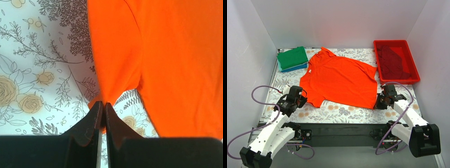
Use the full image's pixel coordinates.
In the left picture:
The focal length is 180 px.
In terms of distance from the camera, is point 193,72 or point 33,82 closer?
point 33,82

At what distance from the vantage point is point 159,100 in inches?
13.30

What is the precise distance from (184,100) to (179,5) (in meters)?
0.180

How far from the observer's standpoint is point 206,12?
322 mm

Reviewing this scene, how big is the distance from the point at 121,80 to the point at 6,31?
0.167 meters

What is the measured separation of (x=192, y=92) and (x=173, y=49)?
0.111 metres

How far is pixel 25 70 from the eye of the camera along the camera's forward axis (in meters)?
0.211

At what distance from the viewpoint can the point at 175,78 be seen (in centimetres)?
33.4

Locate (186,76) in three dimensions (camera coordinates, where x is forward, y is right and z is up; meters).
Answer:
(0.344, 0.144, 0.015)

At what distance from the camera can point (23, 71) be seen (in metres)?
0.210

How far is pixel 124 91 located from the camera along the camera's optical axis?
0.298 m

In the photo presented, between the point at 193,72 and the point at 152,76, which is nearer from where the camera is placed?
the point at 152,76

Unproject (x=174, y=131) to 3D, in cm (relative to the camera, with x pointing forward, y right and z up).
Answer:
(38.7, 13.7, -10.3)

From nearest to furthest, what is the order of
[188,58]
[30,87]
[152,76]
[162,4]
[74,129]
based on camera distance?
[74,129] → [30,87] → [162,4] → [152,76] → [188,58]

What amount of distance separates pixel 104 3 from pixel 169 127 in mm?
277

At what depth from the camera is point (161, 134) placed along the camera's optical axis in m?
0.374

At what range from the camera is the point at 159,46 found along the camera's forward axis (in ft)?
0.975
